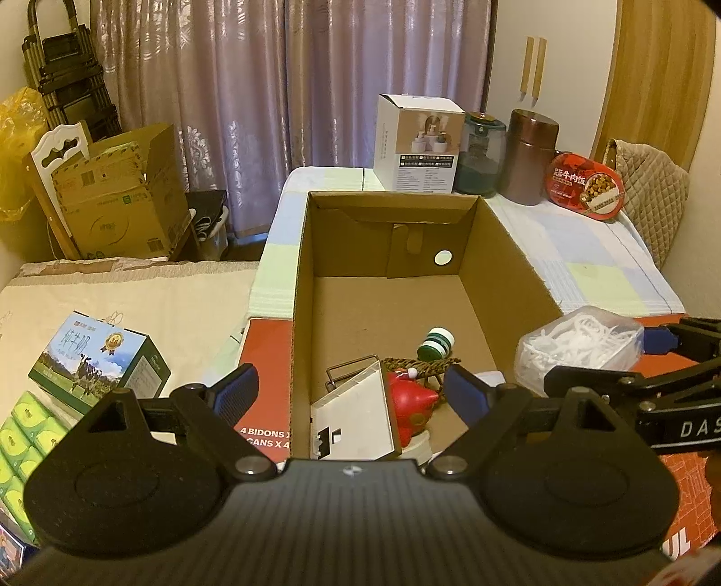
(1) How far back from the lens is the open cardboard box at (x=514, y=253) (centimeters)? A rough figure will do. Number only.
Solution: 31
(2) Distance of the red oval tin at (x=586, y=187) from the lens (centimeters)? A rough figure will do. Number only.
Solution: 61
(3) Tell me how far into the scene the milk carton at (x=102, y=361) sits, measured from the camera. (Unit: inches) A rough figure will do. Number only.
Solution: 19
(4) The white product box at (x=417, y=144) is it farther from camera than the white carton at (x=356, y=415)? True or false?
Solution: True.
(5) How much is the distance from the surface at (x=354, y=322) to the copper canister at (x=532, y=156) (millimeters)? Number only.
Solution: 519
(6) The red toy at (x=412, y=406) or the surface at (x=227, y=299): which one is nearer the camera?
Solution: red toy at (x=412, y=406)
